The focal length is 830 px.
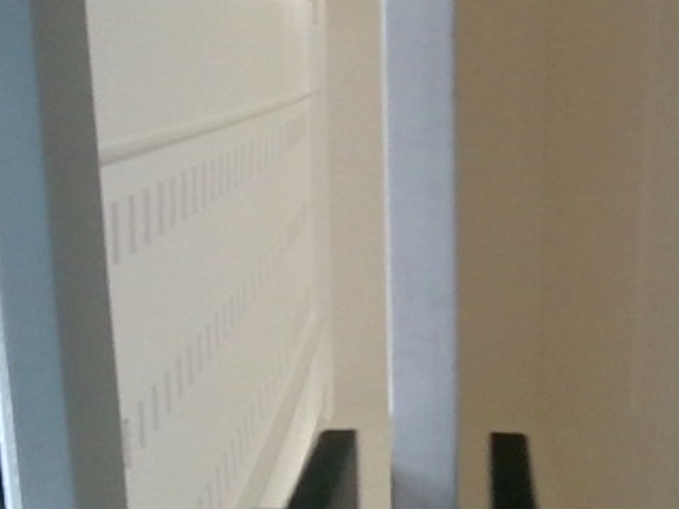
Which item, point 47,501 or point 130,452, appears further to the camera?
point 130,452

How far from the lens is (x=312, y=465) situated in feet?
0.498

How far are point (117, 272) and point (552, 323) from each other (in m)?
0.310

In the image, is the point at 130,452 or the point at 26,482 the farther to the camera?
the point at 130,452

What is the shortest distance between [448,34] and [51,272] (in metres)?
0.076

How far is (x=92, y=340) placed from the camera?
0.156 meters

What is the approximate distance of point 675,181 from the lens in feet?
0.712

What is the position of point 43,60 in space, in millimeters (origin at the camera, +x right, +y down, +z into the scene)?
(-46, -31, 137)

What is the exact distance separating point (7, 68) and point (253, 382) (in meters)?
0.187

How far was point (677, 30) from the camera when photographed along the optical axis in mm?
212

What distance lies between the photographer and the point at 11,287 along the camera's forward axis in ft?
0.473

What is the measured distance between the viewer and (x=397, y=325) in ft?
0.449

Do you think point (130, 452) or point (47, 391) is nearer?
point (47, 391)

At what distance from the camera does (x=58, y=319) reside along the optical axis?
14.6cm

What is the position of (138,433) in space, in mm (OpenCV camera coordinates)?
(-43, 39, 192)

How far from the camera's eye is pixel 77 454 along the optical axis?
155mm
